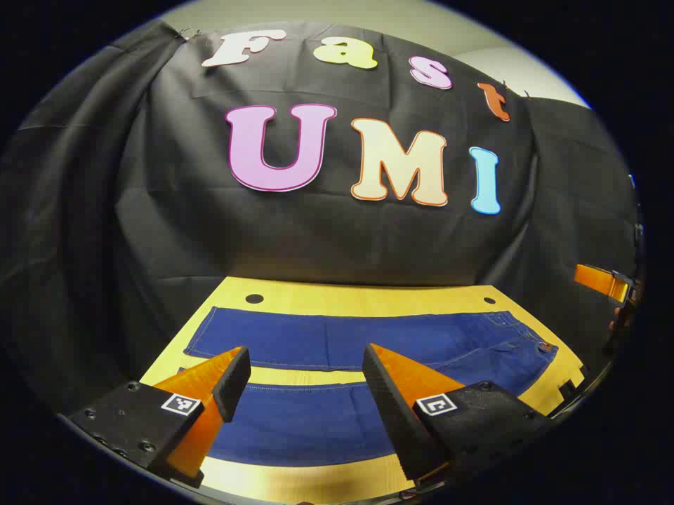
Operator: Measure how much further back the pale yellow wooden worktop @ (352, 294) is relative to the spot at pixel (356, 180). Roughly is fine.
Robot: Approx. 9 cm.
Operator: I'd like to know the distance between the spot at pixel (447, 109) and the spot at pixel (371, 110). Roughly is fine.
Robot: Approx. 27 cm.
Operator: At what distance from the camera does the spot at pixel (162, 175) appear? Roughly is fine.
Robot: Approx. 45 cm.
Operator: How far are the spot at pixel (168, 210) and the pale yellow wooden worktop @ (352, 294) from each other? Roughly is fine.
Robot: Approx. 61 cm.
Operator: What's the distance from my viewpoint to the spot at pixel (238, 293)? Roughly is fine.
Robot: Approx. 57 cm.
Operator: Estimate the distance that separates the spot at pixel (162, 175) and the spot at pixel (238, 293). Roughly is fine.
Robot: Approx. 45 cm.
Operator: Tell me the distance between the camera and the spot at pixel (447, 109). Roughly is fine.
Robot: Approx. 51 cm.
Operator: Does the spot at pixel (371, 110) fall at a range of less than 23 cm from the camera?
Robot: No.
